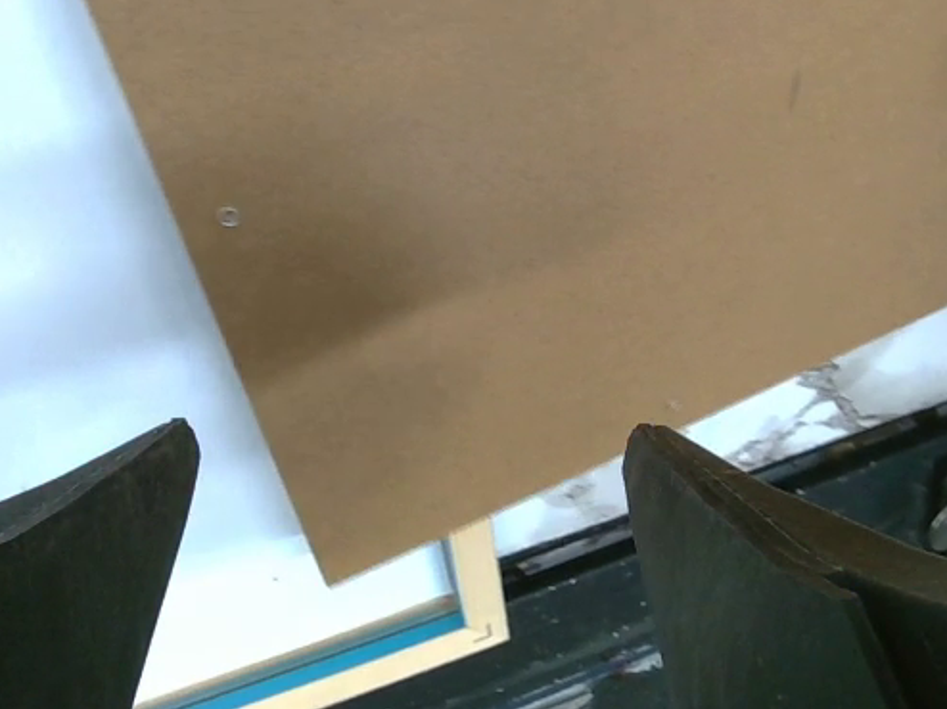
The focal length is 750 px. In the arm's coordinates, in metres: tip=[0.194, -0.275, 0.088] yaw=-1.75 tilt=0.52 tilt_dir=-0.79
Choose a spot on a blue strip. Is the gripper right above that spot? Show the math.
Blue strip: pixel (242, 694)
Going straight down, the gripper lands at: (356, 335)
Error right in the picture ≈ -0.044 m
Error up in the picture ≈ -0.129 m
Picture right, in the arm's axes = (cos(yaw), sin(yaw)) = (cos(-1.75), sin(-1.75)) = (-0.178, -0.984)
Picture up, in the arm's axes = (-sin(yaw), cos(yaw)) = (0.984, -0.178)
Move = error right * picture right + error up * picture up = -0.044 * (-0.178, -0.984) + (-0.129) * (0.984, -0.178) = (-0.119, 0.066) m
Goal = tip + move = (0.194, -0.275) + (-0.119, 0.066) = (0.075, -0.209) m
Length of the move = sqrt((-0.119)^2 + 0.066^2) = 0.136 m
Lined up (within 0.02 m)? 0.136 >= 0.02, so no
